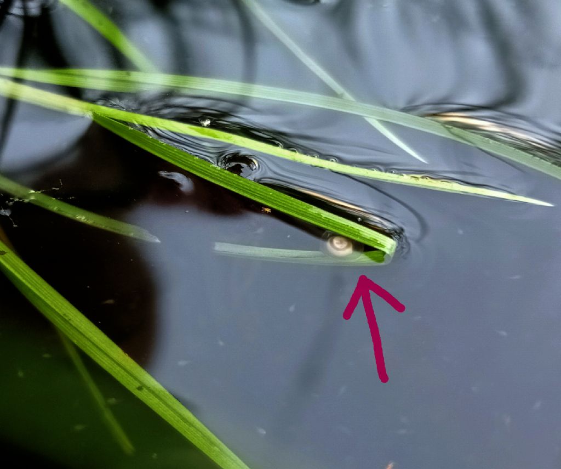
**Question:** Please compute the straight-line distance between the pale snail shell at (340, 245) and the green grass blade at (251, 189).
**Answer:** 1.7 centimeters

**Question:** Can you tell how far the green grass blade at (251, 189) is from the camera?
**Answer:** 9.4 centimeters

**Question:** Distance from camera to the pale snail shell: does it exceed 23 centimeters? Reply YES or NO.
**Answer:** NO

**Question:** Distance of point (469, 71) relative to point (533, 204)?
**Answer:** 2.5 centimeters

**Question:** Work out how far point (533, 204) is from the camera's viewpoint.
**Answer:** 10.4 centimeters

